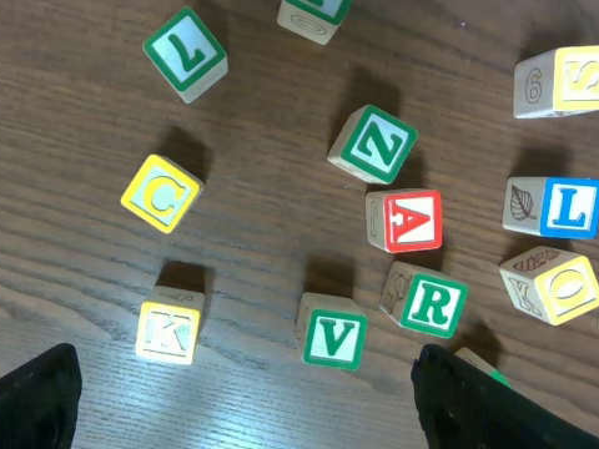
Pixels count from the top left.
If the robot visits the light-wood cube at (549, 278) first and then the yellow-faced cube at (164, 188), which way does it travel between them, right or left?
(a) right (b) left
Answer:
b
If a divider were set up midway between the light-wood cube at (549, 278) and the yellow-faced cube at (164, 188), which compartment would the light-wood cube at (549, 278) end up in, from the camera's view: left or right?
(a) left (b) right
Answer:
b
Treated as a south-up map, would the light-wood cube at (549, 278) lie to the south of the yellow-faced cube at (164, 188)?
(a) yes (b) no
Answer:
b
Picture a shutter sliding down over the image from the top. Which gets covered first: the yellow-faced cube at (164, 188) or the light-wood cube at (549, 278)?
(a) the light-wood cube (b) the yellow-faced cube
Answer:
b
